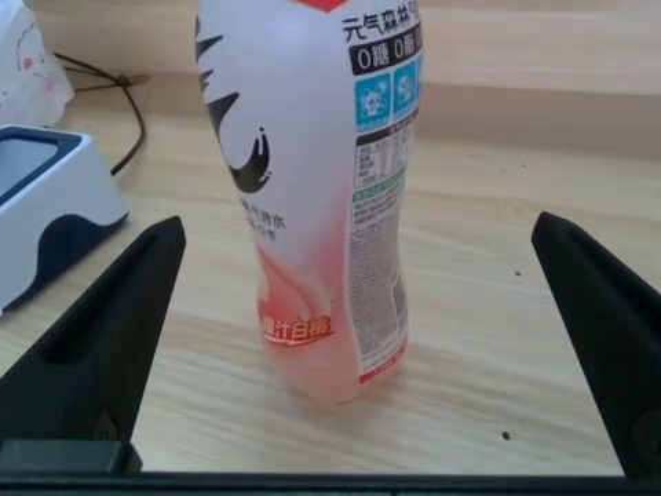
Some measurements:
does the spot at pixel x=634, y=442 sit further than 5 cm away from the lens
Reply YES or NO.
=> YES
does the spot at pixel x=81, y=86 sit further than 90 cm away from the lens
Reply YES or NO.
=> NO
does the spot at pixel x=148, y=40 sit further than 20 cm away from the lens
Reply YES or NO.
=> YES
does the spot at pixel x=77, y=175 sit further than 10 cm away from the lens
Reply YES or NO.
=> YES
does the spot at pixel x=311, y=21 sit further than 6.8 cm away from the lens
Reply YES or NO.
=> YES
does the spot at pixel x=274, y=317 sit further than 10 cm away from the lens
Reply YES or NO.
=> YES
